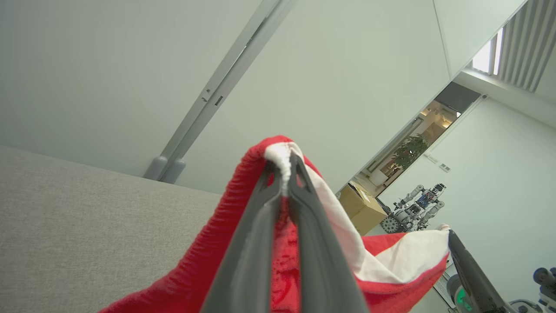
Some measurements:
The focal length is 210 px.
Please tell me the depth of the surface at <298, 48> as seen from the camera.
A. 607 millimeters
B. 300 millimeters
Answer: A
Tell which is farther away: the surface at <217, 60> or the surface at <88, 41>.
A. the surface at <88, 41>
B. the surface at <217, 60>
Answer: B
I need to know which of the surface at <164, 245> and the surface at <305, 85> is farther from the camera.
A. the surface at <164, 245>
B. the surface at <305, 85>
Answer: B
